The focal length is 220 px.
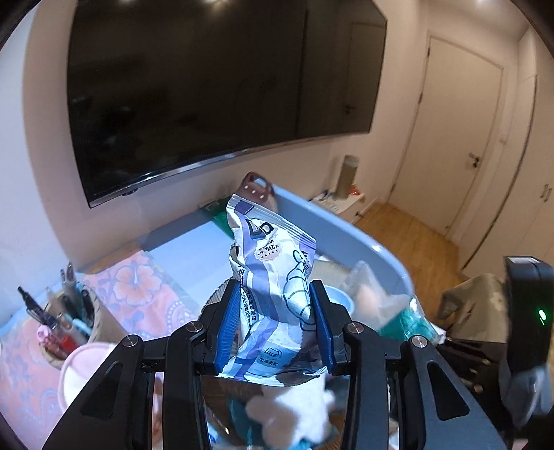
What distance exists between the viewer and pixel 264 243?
0.129 meters

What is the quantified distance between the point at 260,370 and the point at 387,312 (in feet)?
0.704

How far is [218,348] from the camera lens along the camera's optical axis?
0.071 m

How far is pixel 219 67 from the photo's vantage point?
25.6 centimetres

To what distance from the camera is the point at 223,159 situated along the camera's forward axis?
1.168 feet

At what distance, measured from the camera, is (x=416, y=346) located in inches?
2.44

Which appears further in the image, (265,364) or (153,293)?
(153,293)

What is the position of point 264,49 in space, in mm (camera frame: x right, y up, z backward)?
(-20, 305, -289)

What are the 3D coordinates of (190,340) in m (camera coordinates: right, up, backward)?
(-0.032, -0.043, -0.068)

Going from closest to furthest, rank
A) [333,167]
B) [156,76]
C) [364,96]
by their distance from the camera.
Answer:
[156,76] → [364,96] → [333,167]

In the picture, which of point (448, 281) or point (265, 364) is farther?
point (448, 281)

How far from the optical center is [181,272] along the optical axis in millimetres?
355

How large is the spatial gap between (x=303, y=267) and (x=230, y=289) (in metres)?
0.043

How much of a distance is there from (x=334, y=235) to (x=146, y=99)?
1.247 feet

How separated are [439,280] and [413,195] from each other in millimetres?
1071

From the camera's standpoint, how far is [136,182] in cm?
25.0

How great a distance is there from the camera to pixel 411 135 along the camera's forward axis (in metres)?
1.875

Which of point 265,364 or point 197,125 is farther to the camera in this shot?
point 197,125

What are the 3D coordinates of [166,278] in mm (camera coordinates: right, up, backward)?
(-187, -90, -330)

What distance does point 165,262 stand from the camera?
1.195ft

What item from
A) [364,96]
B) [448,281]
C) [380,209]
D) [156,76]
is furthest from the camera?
[380,209]

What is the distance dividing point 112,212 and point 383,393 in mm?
444

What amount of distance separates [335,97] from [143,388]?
0.664 metres
